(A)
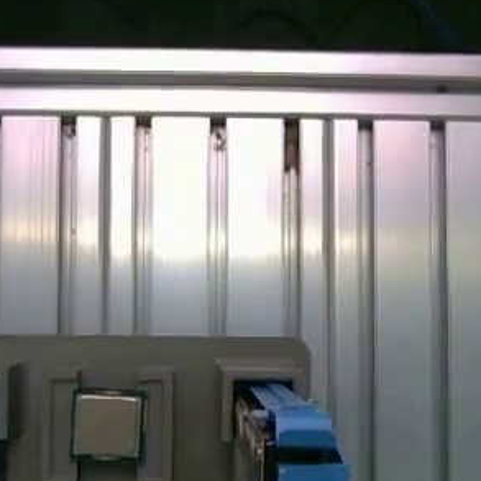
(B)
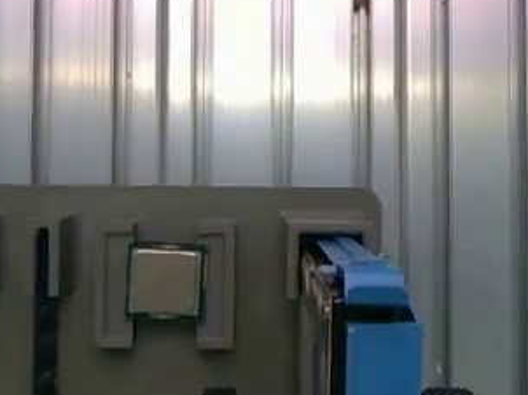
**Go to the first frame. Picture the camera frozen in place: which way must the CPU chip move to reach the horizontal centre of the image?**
right

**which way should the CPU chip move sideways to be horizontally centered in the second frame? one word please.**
right

